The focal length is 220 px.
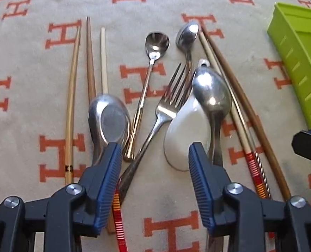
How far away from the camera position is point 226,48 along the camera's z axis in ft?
0.778

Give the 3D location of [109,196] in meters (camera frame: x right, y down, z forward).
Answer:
(-0.020, 0.031, 0.090)

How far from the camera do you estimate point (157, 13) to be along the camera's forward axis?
0.248 metres

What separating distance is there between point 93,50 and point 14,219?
20.0 centimetres

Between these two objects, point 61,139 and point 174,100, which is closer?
point 61,139

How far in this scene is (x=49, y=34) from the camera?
8.90 inches

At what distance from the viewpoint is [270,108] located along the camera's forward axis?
21.4 centimetres

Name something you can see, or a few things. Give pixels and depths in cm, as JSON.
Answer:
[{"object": "white ceramic spoon", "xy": [186, 135], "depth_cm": 18.2}, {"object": "orange-and-grey patterned cloth", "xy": [3, 65], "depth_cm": 20.7}, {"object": "large steel spoon", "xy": [108, 120], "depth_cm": 17.3}, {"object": "fork", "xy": [161, 107], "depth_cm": 20.4}]

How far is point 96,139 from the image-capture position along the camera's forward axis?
0.164 metres

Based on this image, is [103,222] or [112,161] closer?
[103,222]

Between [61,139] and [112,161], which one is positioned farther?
[61,139]

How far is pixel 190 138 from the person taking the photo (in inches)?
7.16

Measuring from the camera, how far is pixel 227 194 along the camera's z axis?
79mm

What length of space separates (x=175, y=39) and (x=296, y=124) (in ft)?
0.569

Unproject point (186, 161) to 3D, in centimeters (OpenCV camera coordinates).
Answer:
(2.6, 3.0, 18.2)

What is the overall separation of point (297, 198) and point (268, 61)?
0.713 feet

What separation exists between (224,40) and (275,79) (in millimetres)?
79

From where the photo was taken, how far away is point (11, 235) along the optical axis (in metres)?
0.055
